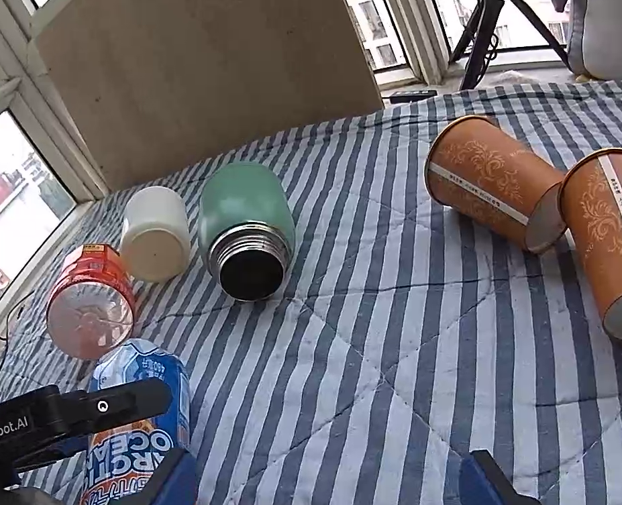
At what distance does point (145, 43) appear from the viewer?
1.847 ft

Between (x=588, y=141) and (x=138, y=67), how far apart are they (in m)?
0.627

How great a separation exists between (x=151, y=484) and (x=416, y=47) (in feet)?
1.980

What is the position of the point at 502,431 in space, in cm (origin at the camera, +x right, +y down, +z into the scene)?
(8.6, 7.7, 15.9)

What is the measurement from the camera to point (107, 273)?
1.070ft

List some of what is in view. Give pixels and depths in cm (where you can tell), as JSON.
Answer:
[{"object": "ring-light tripod", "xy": [493, 13]}, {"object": "wooden board", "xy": [204, 47], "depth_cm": 54.8}]

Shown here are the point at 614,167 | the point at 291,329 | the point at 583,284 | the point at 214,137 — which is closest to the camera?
the point at 614,167

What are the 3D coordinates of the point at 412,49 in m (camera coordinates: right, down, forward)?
(0.143, -0.307, 0.550)

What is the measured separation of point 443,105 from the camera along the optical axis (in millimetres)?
448

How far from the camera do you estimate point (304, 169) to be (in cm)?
45.3

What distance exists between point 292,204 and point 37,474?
1.122 ft

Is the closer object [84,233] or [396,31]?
[396,31]

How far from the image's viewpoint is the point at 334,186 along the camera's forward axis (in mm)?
398

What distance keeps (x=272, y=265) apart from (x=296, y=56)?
371 mm

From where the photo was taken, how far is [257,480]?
18.9 centimetres

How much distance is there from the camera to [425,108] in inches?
18.12

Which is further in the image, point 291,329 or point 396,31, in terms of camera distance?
point 396,31
